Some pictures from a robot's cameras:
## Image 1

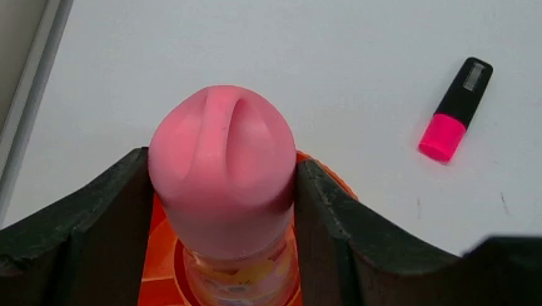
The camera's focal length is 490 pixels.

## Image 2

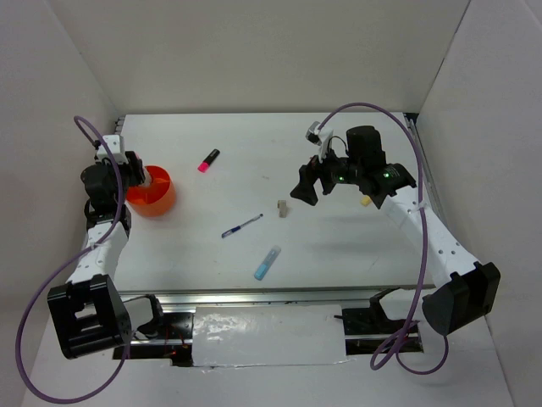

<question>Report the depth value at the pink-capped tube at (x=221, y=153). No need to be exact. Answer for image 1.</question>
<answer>Around 0.12 m</answer>
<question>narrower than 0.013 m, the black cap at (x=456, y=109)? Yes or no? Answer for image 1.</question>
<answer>No</answer>
